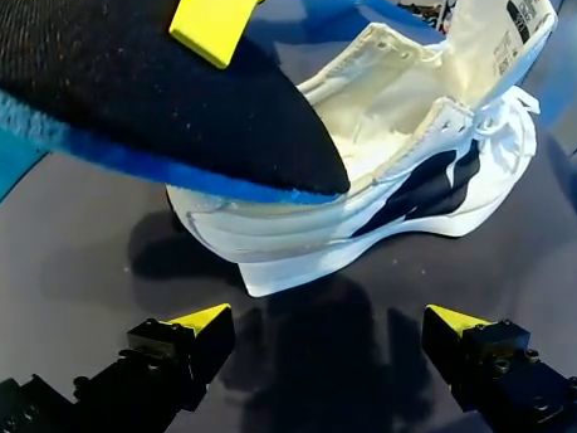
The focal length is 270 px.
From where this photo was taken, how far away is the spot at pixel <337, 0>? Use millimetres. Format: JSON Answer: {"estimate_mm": 390}
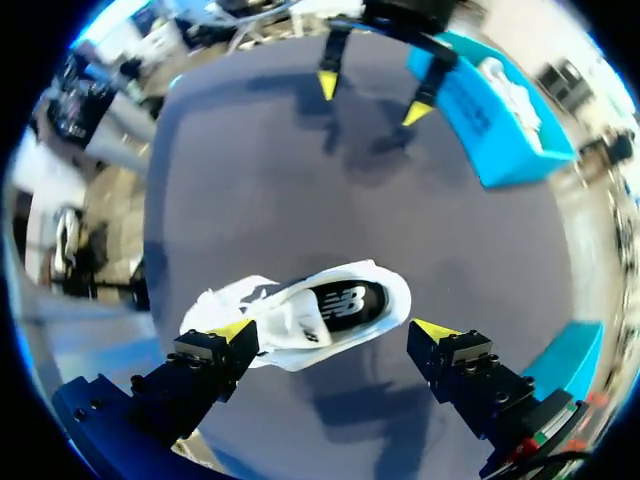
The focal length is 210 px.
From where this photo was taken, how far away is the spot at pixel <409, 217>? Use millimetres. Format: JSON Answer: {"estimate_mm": 295}
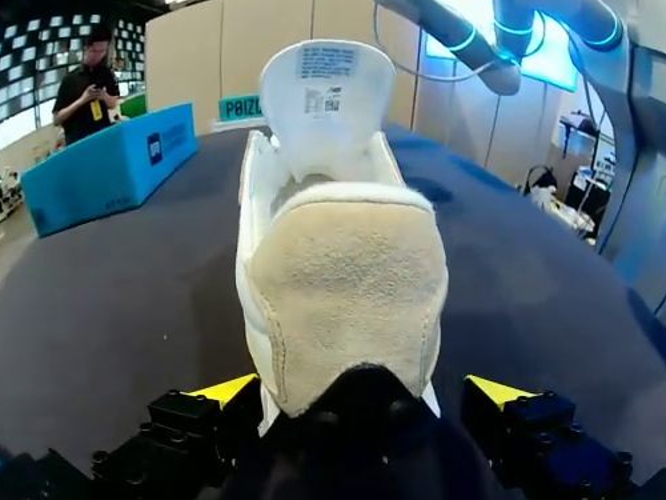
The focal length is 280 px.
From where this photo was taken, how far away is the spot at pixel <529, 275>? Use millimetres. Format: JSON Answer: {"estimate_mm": 224}
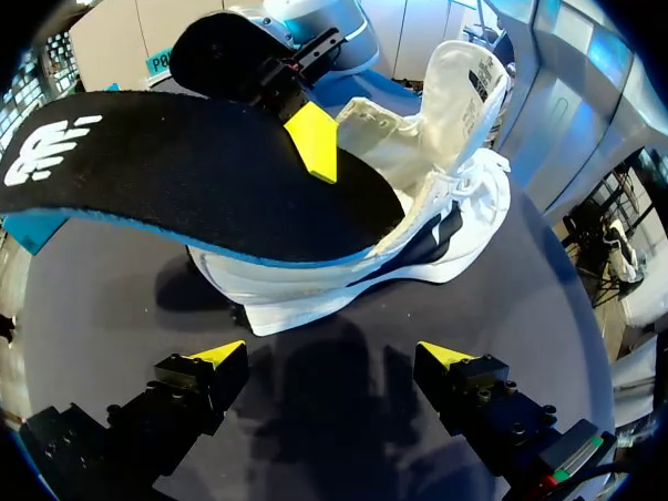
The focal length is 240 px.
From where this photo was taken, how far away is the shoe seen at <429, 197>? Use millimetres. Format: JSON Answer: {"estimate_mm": 99}
